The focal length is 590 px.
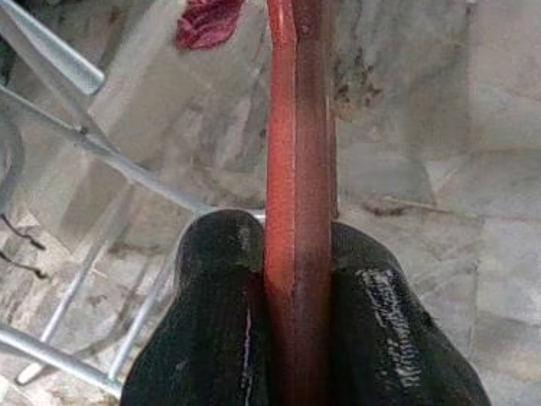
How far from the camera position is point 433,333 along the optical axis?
0.224 ft

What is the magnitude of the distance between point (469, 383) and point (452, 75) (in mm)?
1106

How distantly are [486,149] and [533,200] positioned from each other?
0.399 ft

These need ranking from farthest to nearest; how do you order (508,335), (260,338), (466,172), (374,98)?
1. (374,98)
2. (466,172)
3. (508,335)
4. (260,338)

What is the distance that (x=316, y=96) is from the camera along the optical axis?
0.276 ft

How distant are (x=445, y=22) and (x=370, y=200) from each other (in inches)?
15.90

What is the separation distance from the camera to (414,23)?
121.0 centimetres

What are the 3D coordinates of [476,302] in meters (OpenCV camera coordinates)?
(0.298, 0.145, 0.868)

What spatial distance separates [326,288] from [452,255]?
2.934 feet

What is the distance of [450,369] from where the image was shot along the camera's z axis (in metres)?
0.063

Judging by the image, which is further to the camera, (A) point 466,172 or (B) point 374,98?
(B) point 374,98

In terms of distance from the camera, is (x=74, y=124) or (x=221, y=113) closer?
(x=74, y=124)

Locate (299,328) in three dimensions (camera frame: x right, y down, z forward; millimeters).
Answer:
(3, 15, 70)

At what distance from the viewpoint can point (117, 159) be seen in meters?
0.988

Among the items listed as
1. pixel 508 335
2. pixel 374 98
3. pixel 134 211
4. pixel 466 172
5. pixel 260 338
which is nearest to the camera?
pixel 260 338

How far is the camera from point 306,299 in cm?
7.1

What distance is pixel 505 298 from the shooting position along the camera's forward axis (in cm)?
85.2

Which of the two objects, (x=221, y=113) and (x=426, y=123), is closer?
(x=426, y=123)

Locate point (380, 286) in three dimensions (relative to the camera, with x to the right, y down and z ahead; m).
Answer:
(0.013, 0.010, 0.072)

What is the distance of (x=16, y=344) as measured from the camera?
88.3cm

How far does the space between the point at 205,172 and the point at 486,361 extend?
0.711 m

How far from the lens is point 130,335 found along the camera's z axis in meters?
0.987

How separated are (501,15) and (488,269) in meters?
0.508
